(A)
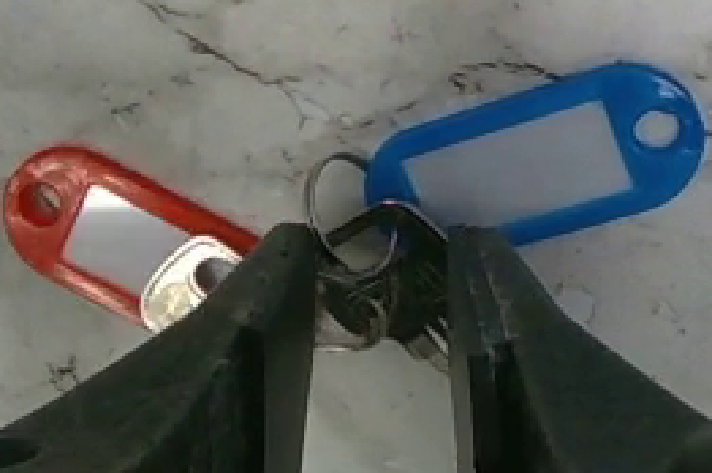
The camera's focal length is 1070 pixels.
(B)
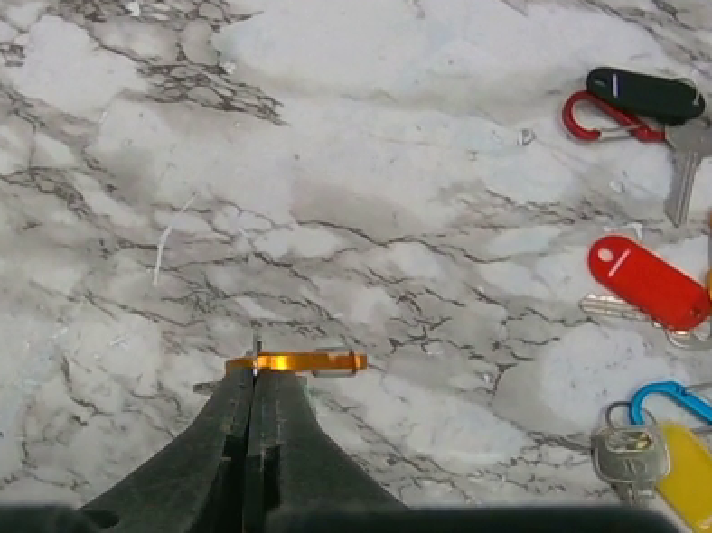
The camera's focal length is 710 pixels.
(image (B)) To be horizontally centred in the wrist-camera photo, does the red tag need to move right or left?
left
